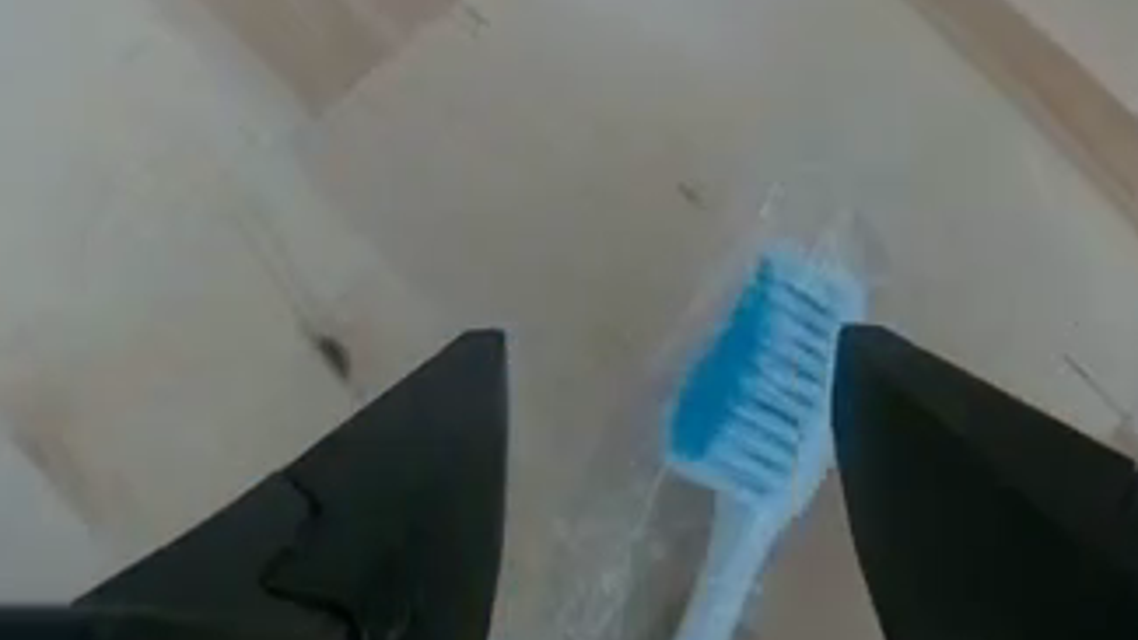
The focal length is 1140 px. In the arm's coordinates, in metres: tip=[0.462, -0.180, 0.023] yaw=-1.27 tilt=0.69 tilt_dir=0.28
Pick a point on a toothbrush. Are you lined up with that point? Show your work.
Toothbrush: pixel (751, 424)
Spot straight below the gripper: (663, 416)
Offset right in the picture ~ 0.010 m
Offset up in the picture ~ -0.001 m
Picture right, in the arm's axes = (cos(yaw), sin(yaw)) = (cos(-1.27), sin(-1.27)) = (0.296, -0.955)
Picture up, in the arm's axes = (-sin(yaw), cos(yaw)) = (0.955, 0.296)
Move = offset right * picture right + offset up * picture up = 0.010 * (0.296, -0.955) + (-0.001) * (0.955, 0.296) = (0.002, -0.010) m
Goal = tip + move = (0.462, -0.180) + (0.002, -0.010) = (0.464, -0.190) m
Distance to move = sqrt(0.002**2 + (-0.010)**2) = 0.010 m
Lined up (within 0.02 m)? 0.010 < 0.02, so yes
